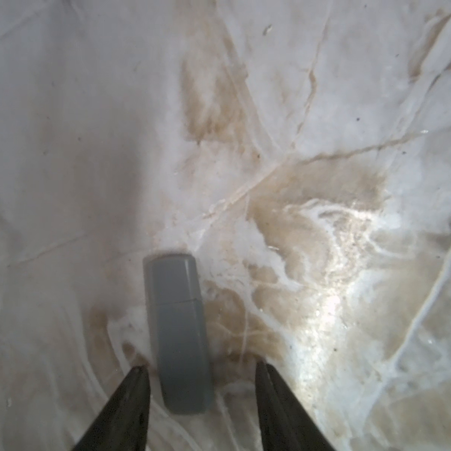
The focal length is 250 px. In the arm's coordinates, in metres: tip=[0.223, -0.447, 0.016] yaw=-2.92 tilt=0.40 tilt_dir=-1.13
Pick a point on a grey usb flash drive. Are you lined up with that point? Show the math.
Grey usb flash drive: pixel (179, 332)
Where the gripper would land: (204, 374)
Gap right in the image ≈ -0.009 m
Gap up in the image ≈ 0.017 m
Image right, in the arm's axes = (cos(yaw), sin(yaw)) = (cos(-2.92), sin(-2.92)) = (-0.976, -0.220)
Image up, in the arm's axes = (-sin(yaw), cos(yaw)) = (0.220, -0.976)
Move = gap right × image right + gap up × image up = -0.009 × (-0.976, -0.220) + 0.017 × (0.220, -0.976) = (0.013, -0.015) m
Goal = tip + move = (0.223, -0.447) + (0.013, -0.015) = (0.236, -0.462) m
Length of the move = √(0.013² + (-0.015)²) = 0.01985 m
Lined up (within 0.02 m)? 0.01985 < 0.02, so yes
